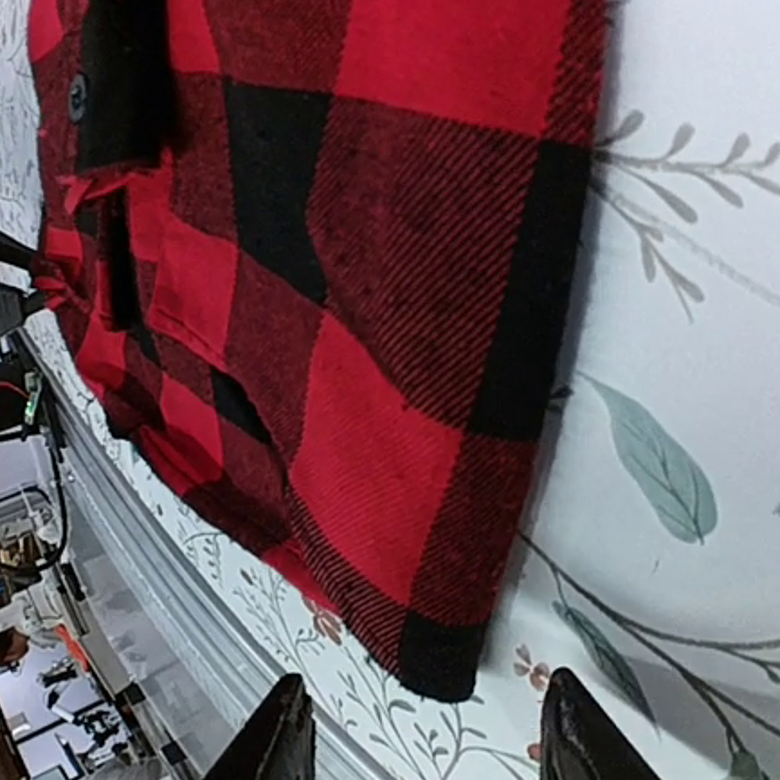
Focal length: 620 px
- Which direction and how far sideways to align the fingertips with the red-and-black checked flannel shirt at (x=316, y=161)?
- left 1.8 cm
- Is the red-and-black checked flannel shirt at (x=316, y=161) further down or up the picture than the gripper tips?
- up
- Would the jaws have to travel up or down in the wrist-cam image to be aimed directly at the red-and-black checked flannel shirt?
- up
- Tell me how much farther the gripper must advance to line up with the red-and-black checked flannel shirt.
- 3.8 cm
